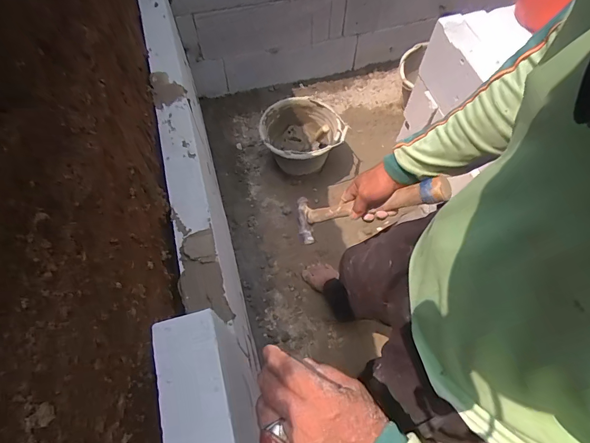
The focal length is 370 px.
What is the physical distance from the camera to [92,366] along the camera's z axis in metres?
0.366

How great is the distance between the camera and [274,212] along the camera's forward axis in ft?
4.681

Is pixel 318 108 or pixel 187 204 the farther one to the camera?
pixel 318 108

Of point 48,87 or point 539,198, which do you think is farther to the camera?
point 48,87

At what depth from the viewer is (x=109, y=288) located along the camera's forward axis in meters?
0.454

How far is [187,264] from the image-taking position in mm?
687

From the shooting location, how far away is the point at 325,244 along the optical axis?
1.359m

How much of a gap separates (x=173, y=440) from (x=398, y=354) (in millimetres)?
294

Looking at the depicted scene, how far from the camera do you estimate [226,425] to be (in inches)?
15.47

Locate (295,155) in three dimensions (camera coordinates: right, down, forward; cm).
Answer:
(0.2, -23.4, 131.2)

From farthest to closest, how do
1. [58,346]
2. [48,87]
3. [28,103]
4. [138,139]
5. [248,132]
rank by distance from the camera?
[248,132], [138,139], [48,87], [28,103], [58,346]

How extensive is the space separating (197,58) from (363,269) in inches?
44.90

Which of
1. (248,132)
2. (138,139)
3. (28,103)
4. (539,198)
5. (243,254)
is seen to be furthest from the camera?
(248,132)

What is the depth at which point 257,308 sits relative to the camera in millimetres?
1247

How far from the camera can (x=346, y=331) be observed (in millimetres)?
1221

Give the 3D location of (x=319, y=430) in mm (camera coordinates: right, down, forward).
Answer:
(22, 188, 335)

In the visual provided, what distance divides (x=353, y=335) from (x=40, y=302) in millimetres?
1038

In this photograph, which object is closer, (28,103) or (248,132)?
(28,103)

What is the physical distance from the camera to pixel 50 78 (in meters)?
0.446

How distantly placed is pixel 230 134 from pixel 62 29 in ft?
3.568

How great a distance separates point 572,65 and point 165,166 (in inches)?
28.62

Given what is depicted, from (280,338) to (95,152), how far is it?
0.891 m

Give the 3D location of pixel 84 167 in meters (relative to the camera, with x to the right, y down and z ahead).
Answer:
(-0.261, -0.067, 0.460)
